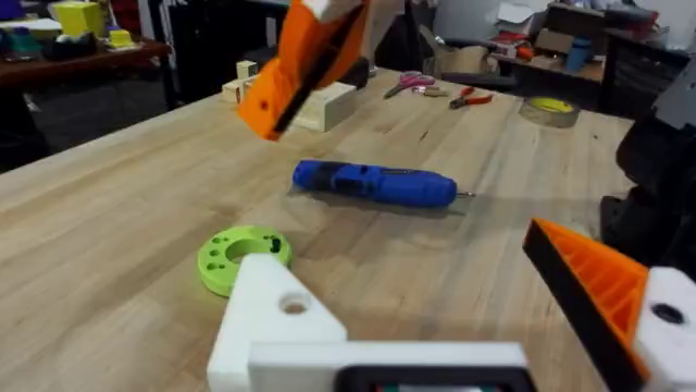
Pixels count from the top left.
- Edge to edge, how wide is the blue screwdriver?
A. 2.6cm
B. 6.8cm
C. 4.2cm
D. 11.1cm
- C
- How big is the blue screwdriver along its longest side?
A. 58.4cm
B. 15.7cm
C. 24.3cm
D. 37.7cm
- C
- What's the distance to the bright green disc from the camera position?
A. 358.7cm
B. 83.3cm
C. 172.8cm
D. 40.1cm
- D
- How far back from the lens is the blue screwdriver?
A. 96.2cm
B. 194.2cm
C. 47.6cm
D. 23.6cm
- C
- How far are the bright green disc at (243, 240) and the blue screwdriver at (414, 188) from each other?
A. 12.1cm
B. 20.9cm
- B
